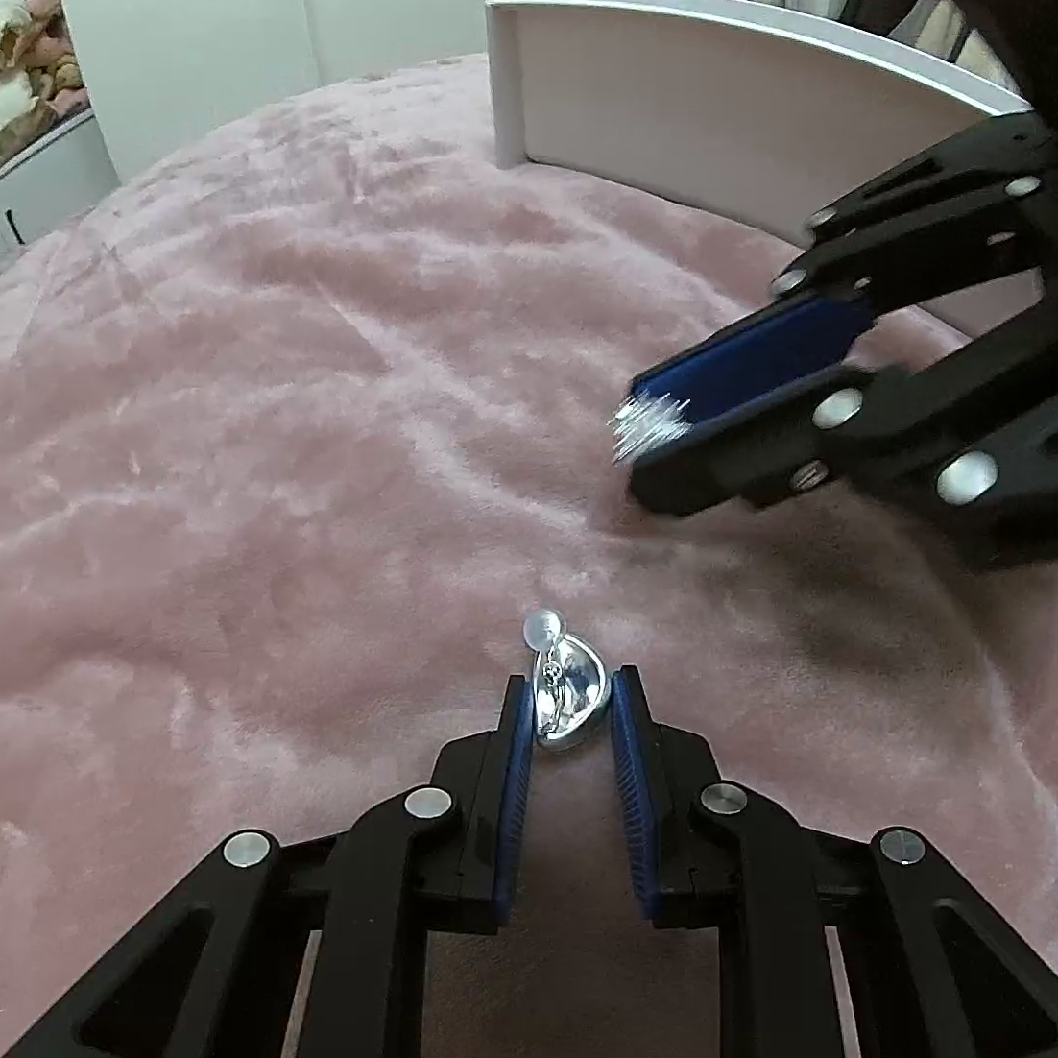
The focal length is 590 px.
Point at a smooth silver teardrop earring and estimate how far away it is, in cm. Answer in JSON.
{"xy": [571, 703], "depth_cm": 12.4}
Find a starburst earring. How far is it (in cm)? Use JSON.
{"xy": [646, 424], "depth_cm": 12.7}
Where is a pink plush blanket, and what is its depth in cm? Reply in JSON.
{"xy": [220, 455], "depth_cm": 16.9}
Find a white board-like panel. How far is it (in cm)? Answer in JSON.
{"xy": [701, 109], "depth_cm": 19.4}
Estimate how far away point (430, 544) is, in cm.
15.6
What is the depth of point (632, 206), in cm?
23.6
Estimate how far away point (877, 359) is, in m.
0.188
